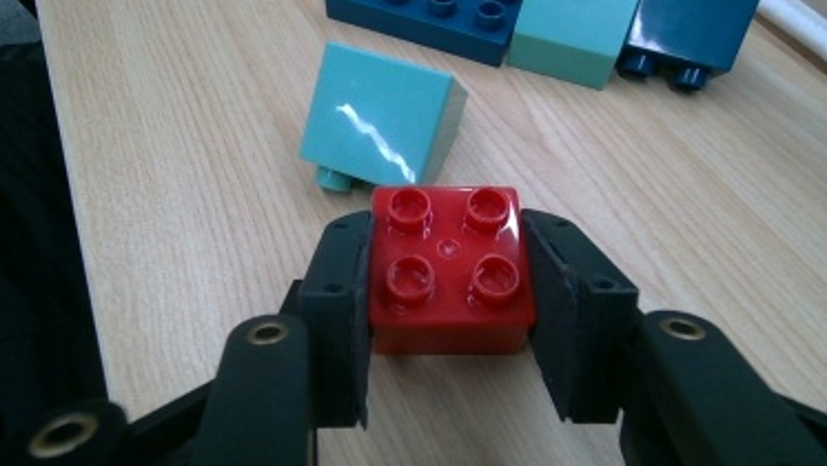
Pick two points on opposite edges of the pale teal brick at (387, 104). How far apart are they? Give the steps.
Actual size ~ 2.8 cm
Edge pixels: (366, 181), (399, 61)
Size in pixels = sqrt((399 - 366)**2 + (181 - 61)**2) = 124 px
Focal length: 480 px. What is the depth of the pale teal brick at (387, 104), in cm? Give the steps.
Distance from the camera = focal length * actual size / size in pixels = 480 * 2.8 / 124 = 10.8 cm
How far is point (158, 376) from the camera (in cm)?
10.2
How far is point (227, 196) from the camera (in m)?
0.128
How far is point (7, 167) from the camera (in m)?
0.205
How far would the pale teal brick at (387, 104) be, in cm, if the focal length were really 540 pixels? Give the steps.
Distance from the camera = focal length * actual size / size in pixels = 540 * 2.8 / 124 = 12.2 cm
